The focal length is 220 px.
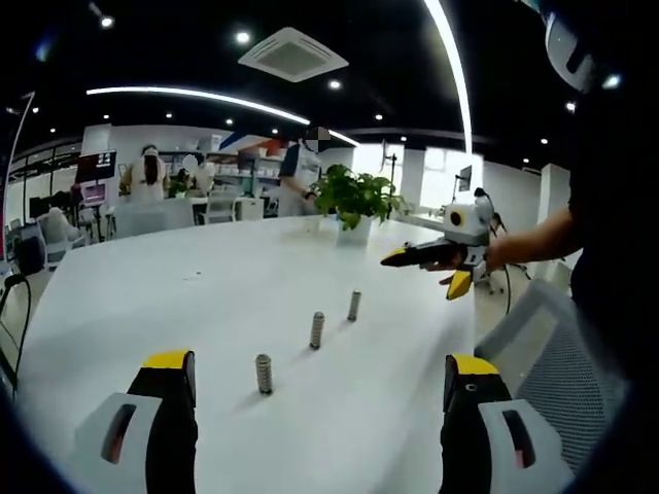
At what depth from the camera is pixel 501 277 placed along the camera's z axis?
314.3cm

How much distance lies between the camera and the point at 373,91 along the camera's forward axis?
3.021 m

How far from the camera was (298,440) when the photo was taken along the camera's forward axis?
148mm

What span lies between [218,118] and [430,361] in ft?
18.427

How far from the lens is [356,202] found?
0.863 meters

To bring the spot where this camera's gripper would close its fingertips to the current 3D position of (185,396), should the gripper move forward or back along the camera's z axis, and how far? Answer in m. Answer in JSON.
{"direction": "back", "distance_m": 0.061}

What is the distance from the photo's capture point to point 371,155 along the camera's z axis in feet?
17.424

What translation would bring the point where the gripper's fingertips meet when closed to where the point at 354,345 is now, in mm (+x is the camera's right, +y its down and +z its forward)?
(39, 75, 187)

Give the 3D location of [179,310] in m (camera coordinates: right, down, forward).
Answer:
(-0.261, 0.098, 0.315)

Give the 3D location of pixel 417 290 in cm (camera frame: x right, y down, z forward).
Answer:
(22.7, 8.9, 50.5)

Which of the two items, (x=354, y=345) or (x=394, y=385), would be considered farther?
(x=354, y=345)

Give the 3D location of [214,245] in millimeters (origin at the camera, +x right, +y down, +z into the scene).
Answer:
(-399, -35, 707)

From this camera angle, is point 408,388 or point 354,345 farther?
point 354,345

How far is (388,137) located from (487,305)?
4.615m

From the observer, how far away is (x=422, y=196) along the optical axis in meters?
4.768

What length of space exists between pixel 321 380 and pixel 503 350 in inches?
11.49

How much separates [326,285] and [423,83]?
12.207 ft

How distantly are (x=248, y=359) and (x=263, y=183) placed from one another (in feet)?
17.371

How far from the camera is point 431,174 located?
4.526 meters

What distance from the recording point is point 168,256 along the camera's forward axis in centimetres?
54.5

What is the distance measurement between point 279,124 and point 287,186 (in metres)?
4.372

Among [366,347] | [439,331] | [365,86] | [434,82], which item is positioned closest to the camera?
[366,347]

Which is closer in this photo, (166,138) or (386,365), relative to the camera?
(386,365)

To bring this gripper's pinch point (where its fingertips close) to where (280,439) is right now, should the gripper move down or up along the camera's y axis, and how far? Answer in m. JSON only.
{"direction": "down", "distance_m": 0.114}

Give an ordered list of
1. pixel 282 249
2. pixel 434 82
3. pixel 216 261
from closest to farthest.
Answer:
1. pixel 216 261
2. pixel 282 249
3. pixel 434 82

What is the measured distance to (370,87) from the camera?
293.9 cm

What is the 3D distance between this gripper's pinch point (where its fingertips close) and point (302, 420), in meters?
0.125
